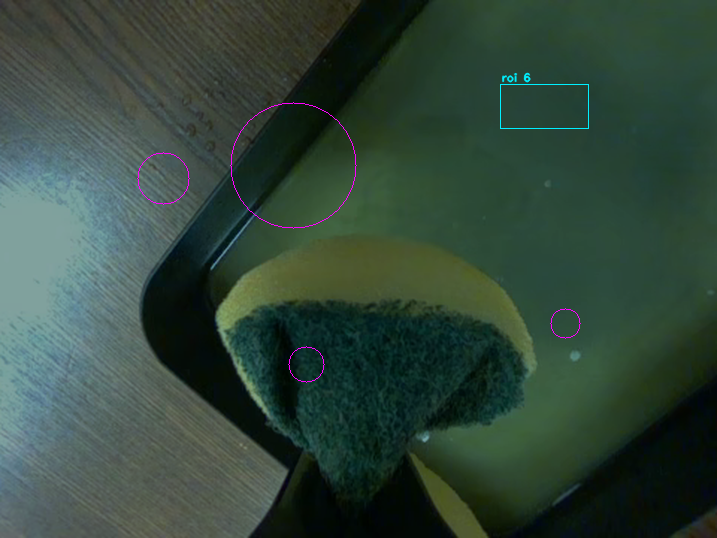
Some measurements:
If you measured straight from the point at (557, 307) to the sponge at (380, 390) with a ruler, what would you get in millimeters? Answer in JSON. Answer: {"result_mm": 135}
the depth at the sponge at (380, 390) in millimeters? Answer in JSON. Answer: {"result_mm": 72}
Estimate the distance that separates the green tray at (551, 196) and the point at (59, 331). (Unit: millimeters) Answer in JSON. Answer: {"result_mm": 218}
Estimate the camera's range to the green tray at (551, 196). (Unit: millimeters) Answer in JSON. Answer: {"result_mm": 176}
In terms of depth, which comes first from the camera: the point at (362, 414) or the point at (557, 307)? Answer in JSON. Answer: {"result": "point at (362, 414)"}
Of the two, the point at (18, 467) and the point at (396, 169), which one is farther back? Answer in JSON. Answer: {"result": "point at (18, 467)"}
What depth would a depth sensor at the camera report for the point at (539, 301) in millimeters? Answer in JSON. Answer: {"result_mm": 186}
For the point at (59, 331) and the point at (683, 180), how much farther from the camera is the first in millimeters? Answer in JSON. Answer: {"result_mm": 50}
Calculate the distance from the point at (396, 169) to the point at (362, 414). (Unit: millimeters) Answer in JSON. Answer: {"result_mm": 125}
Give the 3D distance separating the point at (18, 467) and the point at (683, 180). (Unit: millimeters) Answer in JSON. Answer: {"result_mm": 322}
